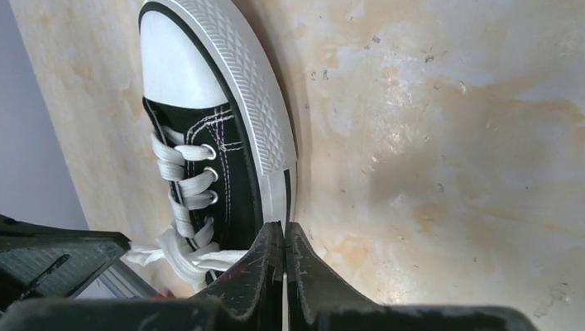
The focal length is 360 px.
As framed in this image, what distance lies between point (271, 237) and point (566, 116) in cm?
9.5

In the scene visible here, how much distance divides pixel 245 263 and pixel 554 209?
0.10 meters

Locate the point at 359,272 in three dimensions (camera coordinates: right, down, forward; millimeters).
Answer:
(34, 55, 180)

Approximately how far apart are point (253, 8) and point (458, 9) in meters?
0.10

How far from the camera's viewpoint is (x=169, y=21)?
16.2 centimetres

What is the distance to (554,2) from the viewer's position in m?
0.10

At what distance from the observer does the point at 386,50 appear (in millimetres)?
134

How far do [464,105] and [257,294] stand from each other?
93 mm

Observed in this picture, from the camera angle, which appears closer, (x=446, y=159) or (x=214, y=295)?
(x=214, y=295)

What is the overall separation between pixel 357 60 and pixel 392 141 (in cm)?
3.5

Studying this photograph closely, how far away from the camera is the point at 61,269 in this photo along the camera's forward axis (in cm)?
23.2

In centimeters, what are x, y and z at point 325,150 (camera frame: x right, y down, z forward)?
(1.6, -0.7, 17.1)

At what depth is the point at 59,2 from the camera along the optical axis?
1.177 ft

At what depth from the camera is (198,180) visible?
187mm

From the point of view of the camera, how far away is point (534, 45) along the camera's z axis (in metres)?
0.10

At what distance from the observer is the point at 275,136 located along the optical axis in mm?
169

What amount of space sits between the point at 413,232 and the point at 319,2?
10.3 centimetres

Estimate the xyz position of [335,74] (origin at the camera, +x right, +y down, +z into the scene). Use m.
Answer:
(0.018, -0.039, 0.154)

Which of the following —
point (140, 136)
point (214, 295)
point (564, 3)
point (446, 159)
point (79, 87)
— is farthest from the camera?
point (79, 87)

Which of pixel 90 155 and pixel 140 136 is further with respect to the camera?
pixel 90 155

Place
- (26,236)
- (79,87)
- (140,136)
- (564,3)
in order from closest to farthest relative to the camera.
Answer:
(564,3) < (26,236) < (140,136) < (79,87)

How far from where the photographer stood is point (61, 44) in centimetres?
39.4

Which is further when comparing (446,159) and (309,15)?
(309,15)
